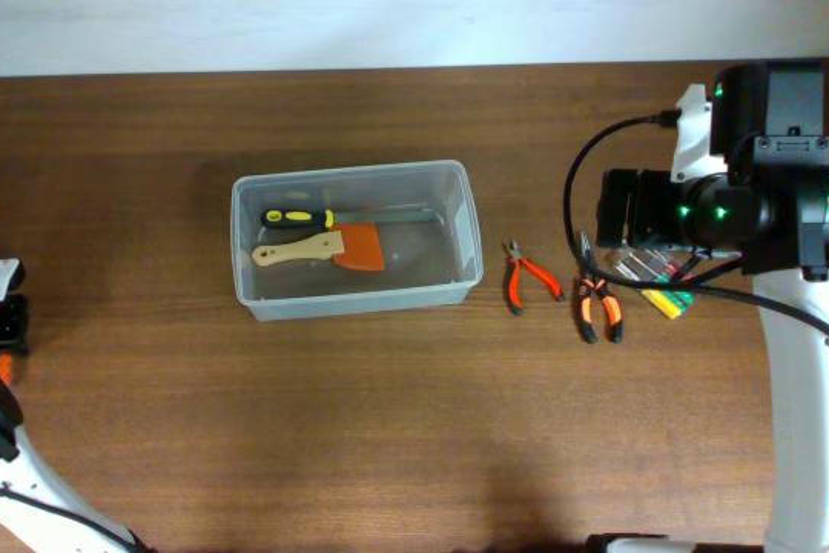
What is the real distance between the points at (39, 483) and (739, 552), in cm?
52.9
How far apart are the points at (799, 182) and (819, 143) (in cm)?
7.6
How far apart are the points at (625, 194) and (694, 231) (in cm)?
7.9
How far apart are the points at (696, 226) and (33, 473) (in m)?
0.561
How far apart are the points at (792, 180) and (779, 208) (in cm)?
1.7
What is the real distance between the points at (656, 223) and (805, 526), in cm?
26.2
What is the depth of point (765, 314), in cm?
43.4
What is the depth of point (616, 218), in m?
0.602
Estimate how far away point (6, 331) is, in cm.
83.7
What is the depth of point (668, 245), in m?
0.582
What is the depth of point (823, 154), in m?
0.454
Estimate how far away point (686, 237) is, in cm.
55.2
